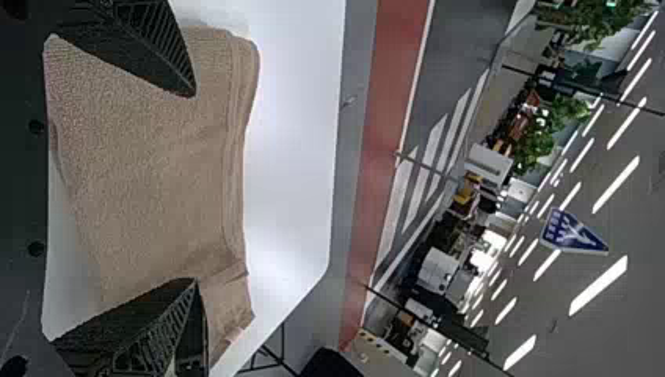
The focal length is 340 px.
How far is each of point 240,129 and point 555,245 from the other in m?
3.075

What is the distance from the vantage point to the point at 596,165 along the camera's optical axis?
24.459 ft

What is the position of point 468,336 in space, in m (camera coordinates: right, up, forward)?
(1.849, -2.044, 4.606)

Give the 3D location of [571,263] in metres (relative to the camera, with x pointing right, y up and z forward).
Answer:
(4.117, -1.309, 5.795)

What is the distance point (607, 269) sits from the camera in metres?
4.406

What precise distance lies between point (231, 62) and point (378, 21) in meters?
2.071

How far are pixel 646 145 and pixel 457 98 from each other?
3276 mm

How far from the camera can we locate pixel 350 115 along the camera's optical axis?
7.864ft

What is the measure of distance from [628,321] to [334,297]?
10.141ft

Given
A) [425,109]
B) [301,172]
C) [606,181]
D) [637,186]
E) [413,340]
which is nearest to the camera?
[301,172]

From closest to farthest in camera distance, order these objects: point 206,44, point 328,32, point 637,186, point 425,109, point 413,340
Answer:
point 206,44 → point 328,32 → point 425,109 → point 637,186 → point 413,340

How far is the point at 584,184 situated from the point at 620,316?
4.995 meters

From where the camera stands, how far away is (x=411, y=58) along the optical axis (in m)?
2.885

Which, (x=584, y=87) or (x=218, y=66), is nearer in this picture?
(x=218, y=66)

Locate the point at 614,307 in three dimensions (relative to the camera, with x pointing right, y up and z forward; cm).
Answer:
(319.5, -136.3, 381.8)

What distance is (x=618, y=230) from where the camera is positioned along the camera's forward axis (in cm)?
472.7

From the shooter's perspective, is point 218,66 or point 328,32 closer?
point 218,66

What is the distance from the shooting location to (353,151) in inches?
107.37

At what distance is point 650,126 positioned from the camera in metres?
5.666

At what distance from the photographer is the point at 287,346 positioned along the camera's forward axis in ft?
11.659

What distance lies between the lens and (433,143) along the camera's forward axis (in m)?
4.939

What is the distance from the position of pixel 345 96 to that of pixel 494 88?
239.21 inches

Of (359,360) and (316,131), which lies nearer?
(316,131)
